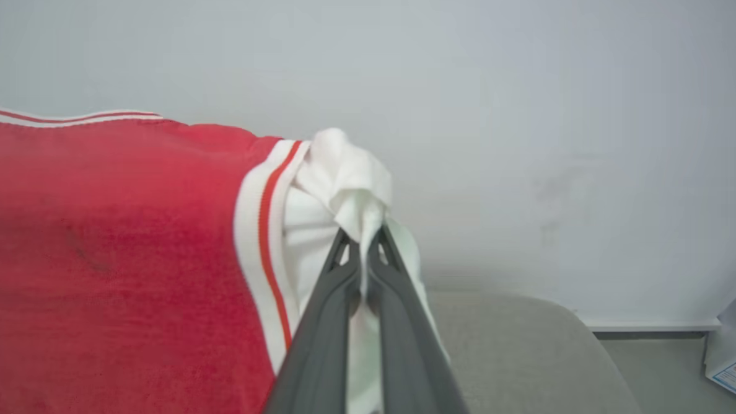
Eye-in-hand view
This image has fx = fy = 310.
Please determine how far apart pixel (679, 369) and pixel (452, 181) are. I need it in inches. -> Roughly 24.3 in in a straight line.
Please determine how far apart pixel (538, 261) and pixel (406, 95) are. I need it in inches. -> Roughly 17.4 in in a straight line.
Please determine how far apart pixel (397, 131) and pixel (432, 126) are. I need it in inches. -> Roughly 2.1 in in a straight line.
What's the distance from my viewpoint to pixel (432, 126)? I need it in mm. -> Somewhere near 467 mm.
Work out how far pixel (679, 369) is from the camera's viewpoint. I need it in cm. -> Estimated at 58.5 cm.
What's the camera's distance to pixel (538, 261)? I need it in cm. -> It's roughly 62.6 cm from the lens.
